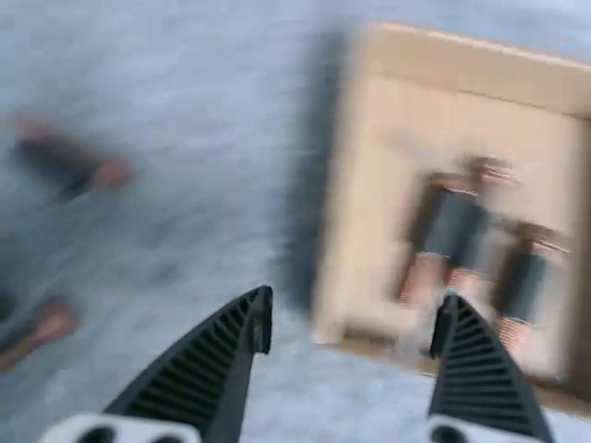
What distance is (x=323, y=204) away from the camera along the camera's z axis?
22.8cm

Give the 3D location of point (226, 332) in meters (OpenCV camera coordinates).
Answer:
(-0.020, 0.028, 0.104)

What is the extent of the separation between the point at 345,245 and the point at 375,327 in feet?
0.148

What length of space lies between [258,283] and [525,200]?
153mm

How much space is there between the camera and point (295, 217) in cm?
22.6

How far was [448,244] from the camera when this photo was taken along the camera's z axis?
0.697 feet

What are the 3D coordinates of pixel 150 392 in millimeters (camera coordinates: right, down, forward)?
(-30, 33, 81)

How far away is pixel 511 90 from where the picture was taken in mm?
224

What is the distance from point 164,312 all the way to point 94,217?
6.3cm

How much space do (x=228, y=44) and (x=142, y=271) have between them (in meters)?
0.137

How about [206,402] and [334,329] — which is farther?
[334,329]

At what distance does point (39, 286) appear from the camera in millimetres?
215

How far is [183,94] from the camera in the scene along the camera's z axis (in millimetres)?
235

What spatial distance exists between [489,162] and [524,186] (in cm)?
2.3

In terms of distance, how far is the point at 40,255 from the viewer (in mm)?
218

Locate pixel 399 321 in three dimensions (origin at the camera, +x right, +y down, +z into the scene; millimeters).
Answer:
(48, 52, 216)

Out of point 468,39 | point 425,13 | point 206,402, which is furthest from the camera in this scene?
point 425,13

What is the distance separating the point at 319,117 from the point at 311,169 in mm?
31

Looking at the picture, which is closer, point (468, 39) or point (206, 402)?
point (206, 402)

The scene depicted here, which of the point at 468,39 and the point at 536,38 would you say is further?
the point at 536,38

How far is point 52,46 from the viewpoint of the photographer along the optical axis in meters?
0.237

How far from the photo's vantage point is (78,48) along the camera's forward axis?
0.237 m

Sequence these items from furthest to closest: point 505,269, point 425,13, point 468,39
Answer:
point 425,13, point 505,269, point 468,39
